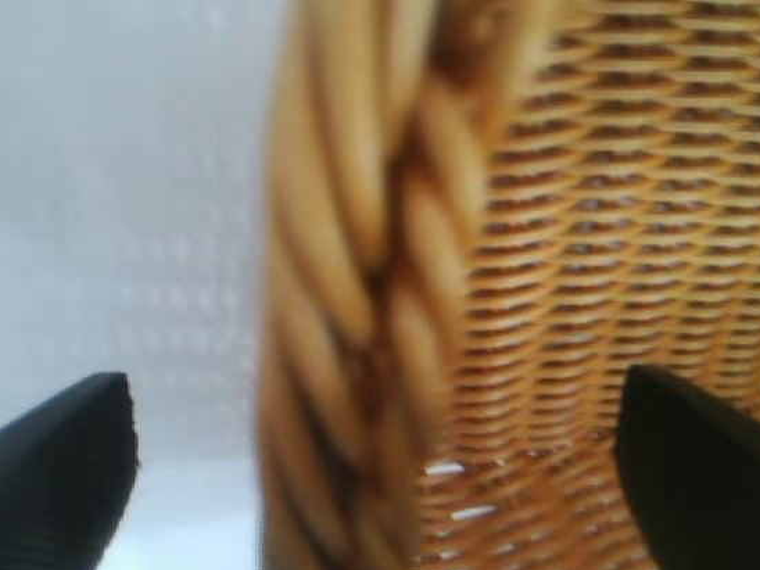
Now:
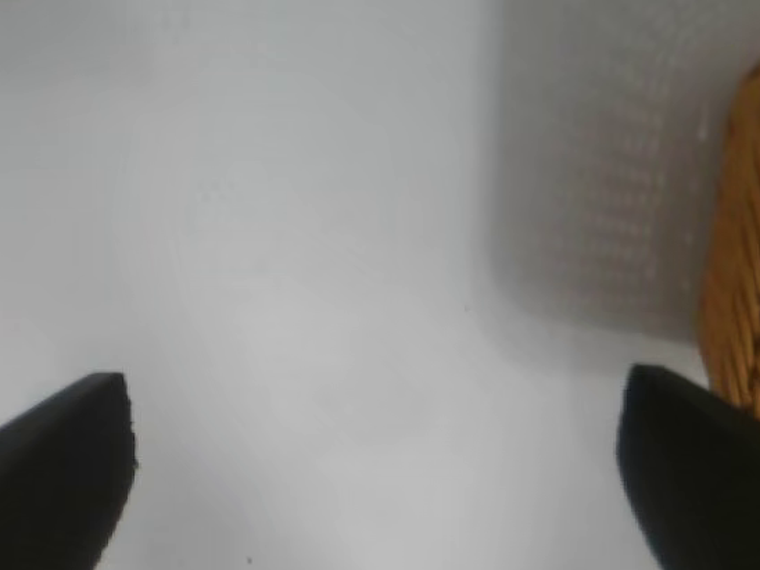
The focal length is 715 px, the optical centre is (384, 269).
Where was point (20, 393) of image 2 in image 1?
out of view
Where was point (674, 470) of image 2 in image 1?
on the gripper
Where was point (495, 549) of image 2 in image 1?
out of view
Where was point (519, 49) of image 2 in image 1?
out of view
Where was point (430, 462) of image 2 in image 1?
out of view
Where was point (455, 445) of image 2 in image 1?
out of view
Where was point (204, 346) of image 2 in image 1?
out of view
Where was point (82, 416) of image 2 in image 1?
on the gripper
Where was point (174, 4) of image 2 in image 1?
out of view
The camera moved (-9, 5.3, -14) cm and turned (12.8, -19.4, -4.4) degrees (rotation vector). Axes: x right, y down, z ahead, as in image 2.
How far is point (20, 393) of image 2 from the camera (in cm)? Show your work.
Match in image 1: out of view, so can't triangulate
Depth ~ 32.1 cm
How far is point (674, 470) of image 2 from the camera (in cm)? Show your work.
Match in image 1: it moves with the camera, so can't triangulate
Depth ~ 10.6 cm
